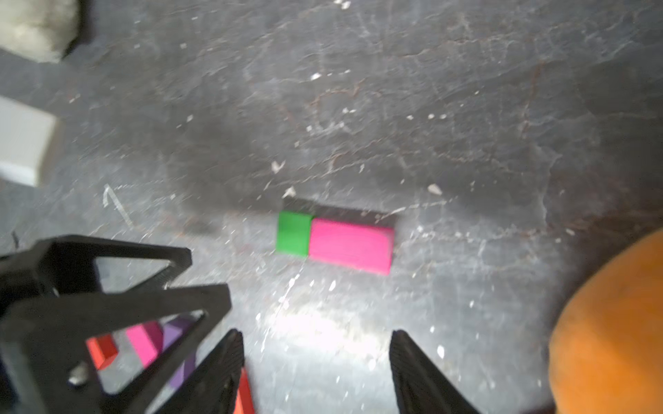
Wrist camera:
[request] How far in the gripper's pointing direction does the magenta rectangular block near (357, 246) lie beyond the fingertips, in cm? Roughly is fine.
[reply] Around 7 centimeters to go.
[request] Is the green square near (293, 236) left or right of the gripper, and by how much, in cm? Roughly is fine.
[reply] Something like 2 centimeters to the left.
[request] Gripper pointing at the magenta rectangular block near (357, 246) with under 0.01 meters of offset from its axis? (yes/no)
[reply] No.
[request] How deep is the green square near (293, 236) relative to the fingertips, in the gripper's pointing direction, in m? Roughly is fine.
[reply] 0.09 meters ahead.
